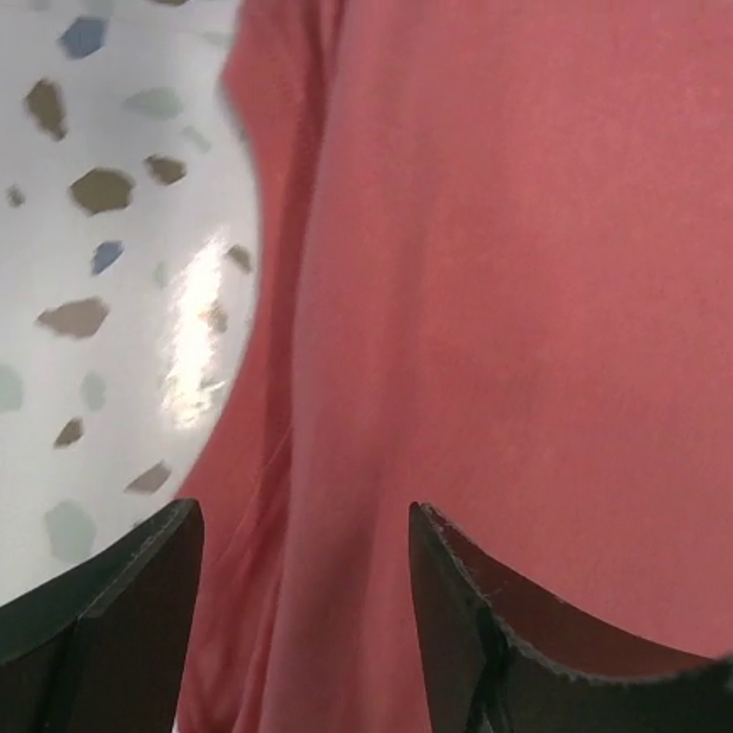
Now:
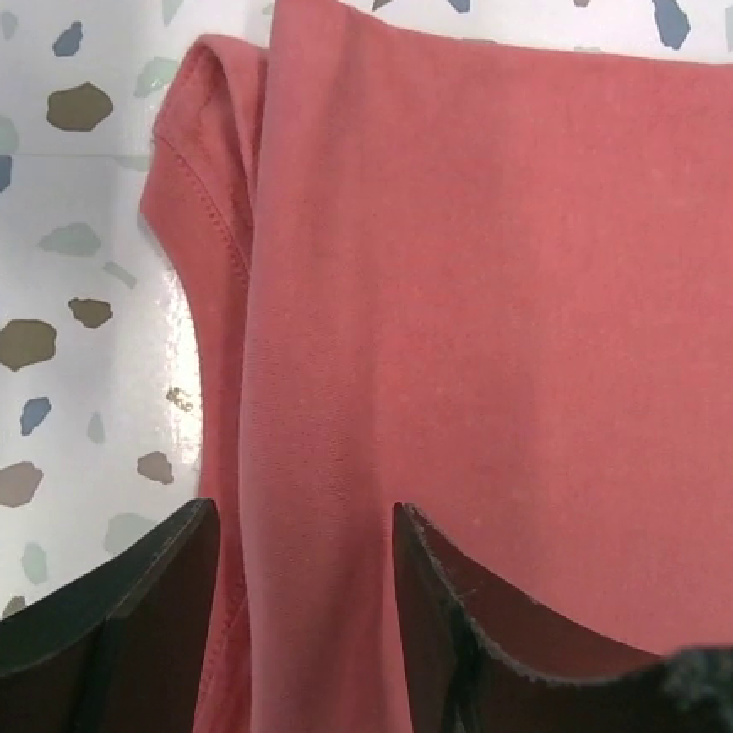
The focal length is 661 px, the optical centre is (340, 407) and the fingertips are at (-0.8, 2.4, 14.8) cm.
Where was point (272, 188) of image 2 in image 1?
[347, 80]
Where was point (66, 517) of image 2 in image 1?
[127, 353]
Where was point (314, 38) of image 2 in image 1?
out of view
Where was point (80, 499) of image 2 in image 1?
[141, 337]
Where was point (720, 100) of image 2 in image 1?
out of view
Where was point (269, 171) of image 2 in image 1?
[345, 65]
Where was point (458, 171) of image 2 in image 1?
[516, 73]
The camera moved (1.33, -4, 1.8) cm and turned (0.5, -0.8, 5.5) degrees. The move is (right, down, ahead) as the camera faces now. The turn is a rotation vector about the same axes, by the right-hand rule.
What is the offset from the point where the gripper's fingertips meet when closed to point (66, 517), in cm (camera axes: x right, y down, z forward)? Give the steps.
Match in image 1: (127, 353)
Lens distortion: small
Corrected for the turn = (127, 353) rotated by (-0.5, 0.8, -5.5) degrees = (133, 379)
Shift in y = 379 - 517 = -138 px
Pixels from centre = 379 - 407 = -28 px
Depth = (focal length * move down - pixels from centre * move ahead) / shift = (661 * (-4) - (-28) * 1.8) / (-138) = (-2644 - (-50.4)) / (-138) = -2593.6 / (-138) = 18.8 cm
Right of the camera = (x - centre x) * depth / focal length = (66 - 340) * 18.8 / 661 = -7.8 cm
Down from the camera = (y - centre y) * depth / focal length = (517 - 407) * 18.8 / 661 = 3.1 cm
From the fingertips = (right, down, depth) - fingertips = (-7.8, 3.1, 18.8) - (-0.8, 2.4, 14.8) = (-7.0, 0.7, 4.0) cm
Between the fingers? no
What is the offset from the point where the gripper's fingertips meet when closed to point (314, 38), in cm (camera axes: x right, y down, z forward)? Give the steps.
Match in image 1: out of view, so can't triangulate
Depth ~ 16.8 cm
Right of the camera = (x - centre x) * depth / focal length = (314 - 340) * 16.8 / 661 = -0.7 cm
Down from the camera = (y - centre y) * depth / focal length = (38 - 407) * 16.8 / 661 = -9.4 cm
From the fingertips = (right, down, depth) - fingertips = (-0.7, -9.4, 16.8) - (-0.8, 2.4, 14.8) = (0.1, -11.8, 2.0) cm
Between the fingers? no
